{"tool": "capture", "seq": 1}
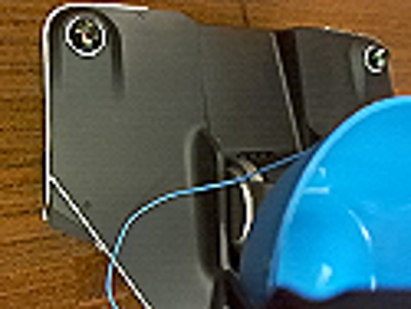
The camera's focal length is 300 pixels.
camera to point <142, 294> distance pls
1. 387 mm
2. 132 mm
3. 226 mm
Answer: 1.
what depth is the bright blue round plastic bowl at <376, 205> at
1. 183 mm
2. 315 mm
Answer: 1.
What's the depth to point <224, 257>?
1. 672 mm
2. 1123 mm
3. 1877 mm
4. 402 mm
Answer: 4.
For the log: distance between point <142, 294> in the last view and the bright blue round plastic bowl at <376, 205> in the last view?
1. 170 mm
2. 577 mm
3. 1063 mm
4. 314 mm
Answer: 4.
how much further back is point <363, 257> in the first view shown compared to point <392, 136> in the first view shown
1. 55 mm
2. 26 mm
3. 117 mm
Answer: 2.
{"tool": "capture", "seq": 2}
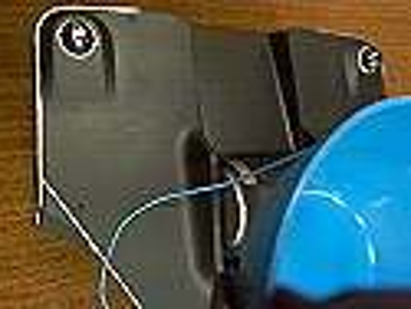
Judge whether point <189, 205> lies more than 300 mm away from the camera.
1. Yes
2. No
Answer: 1.
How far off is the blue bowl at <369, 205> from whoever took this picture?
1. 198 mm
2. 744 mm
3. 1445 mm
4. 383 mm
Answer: 1.
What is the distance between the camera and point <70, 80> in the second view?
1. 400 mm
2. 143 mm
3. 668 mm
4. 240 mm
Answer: 1.
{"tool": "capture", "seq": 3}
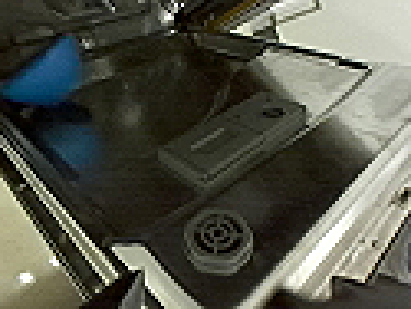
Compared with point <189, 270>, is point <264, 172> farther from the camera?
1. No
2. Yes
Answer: 2.
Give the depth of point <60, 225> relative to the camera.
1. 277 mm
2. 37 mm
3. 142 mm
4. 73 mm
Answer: 1.
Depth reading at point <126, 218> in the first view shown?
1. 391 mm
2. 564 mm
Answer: 1.
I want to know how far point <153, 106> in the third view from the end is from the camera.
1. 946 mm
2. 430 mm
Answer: 2.
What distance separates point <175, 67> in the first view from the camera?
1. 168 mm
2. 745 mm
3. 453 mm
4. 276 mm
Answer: 3.
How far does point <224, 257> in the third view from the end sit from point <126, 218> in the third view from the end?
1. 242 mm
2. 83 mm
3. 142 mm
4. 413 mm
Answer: 3.
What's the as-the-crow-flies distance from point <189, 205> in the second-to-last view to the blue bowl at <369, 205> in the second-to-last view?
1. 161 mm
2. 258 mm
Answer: 2.
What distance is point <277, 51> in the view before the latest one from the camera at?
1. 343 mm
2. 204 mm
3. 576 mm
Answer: 3.
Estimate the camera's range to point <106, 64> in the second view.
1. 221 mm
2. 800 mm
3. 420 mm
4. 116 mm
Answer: 3.
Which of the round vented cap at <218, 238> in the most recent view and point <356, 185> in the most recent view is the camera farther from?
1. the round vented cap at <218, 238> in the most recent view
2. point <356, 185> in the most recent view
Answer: 2.
